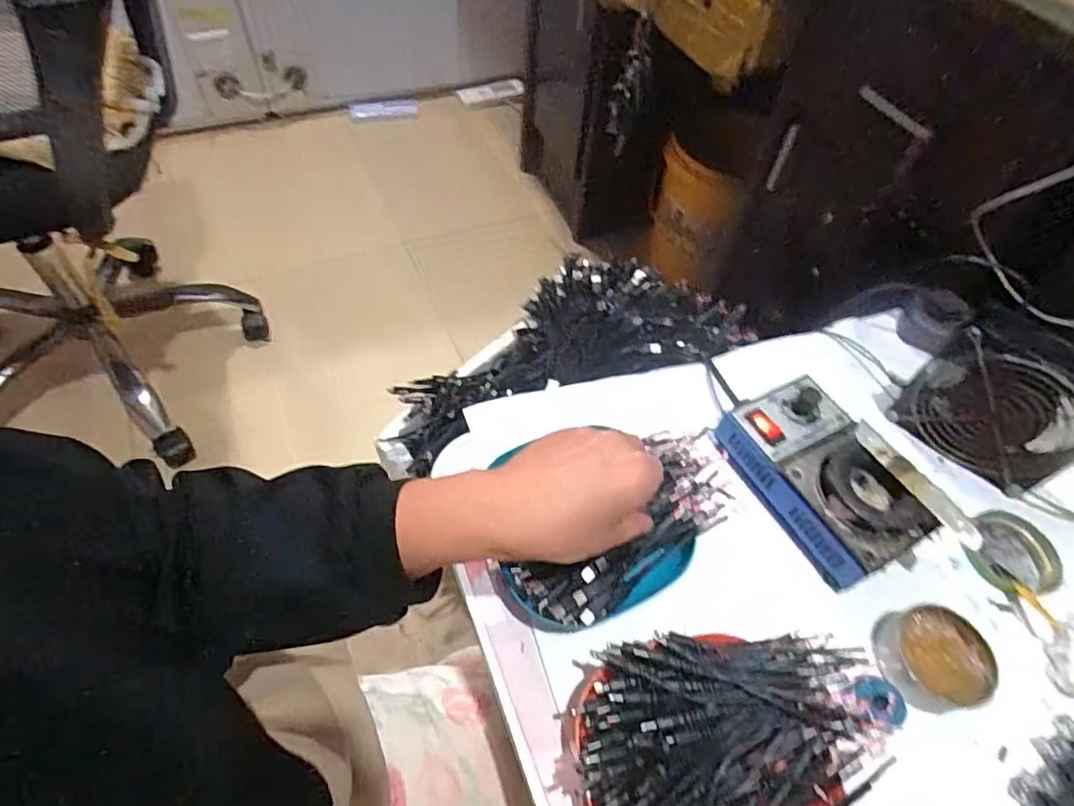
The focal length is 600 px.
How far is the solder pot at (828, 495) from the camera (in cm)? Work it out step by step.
Edges: (714, 429), (974, 533)
True size ≈ 21.1 cm
Size in the image = √((974 - 714)² + (533 - 429)²) = 280 px
Distance = focal length × true size / size in the image = 600 × 21.1 / 280 = 45.2 cm
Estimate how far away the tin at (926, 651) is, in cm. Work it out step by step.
Edges: (875, 658), (995, 659)
True size ≈ 8.0 cm
Size in the image = √((995 - 875)² + (659 - 658)²) = 120 px
Distance = focal length × true size / size in the image = 600 × 8.0 / 120 = 40.0 cm
